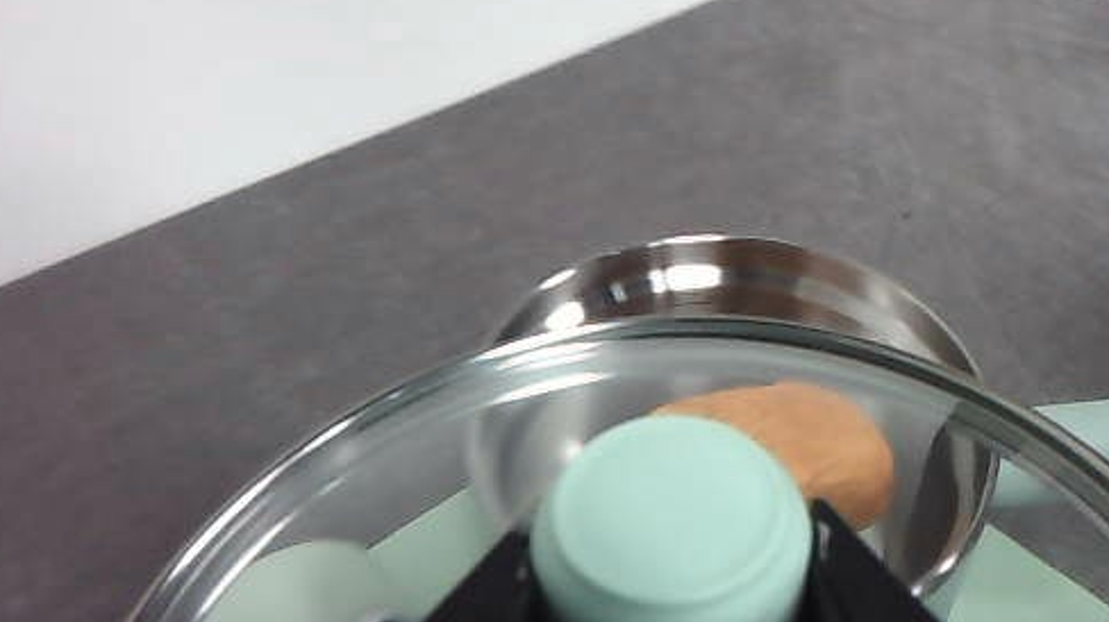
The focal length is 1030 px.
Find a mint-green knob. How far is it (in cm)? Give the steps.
Position in the image: (673, 534)
Edge pixels: (532, 555), (807, 555)
Size in the image = 807 - 532 = 275 px
Real size ≈ 2.7 cm
Distance from the camera = focal length × real size / size in the image = 1030 × 2.7 / 275 = 10.1 cm
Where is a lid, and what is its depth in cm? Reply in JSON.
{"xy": [342, 545], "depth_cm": 16.7}
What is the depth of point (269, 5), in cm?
58.3
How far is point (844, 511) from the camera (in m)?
0.19
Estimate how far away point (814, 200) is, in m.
0.62
